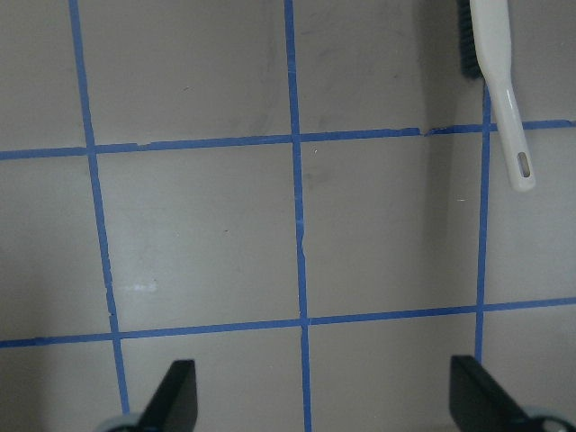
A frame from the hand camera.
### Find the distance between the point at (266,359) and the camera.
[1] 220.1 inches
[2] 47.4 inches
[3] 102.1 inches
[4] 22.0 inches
4

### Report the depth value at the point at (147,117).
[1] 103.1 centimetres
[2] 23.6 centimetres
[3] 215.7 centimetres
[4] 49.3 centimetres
4

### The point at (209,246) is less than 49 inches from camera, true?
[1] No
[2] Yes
2

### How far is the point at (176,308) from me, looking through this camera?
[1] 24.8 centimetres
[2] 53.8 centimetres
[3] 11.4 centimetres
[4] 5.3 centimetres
2

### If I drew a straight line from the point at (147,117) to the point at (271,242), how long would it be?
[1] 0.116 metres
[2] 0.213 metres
2

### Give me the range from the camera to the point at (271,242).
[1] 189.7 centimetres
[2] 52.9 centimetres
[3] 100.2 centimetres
2

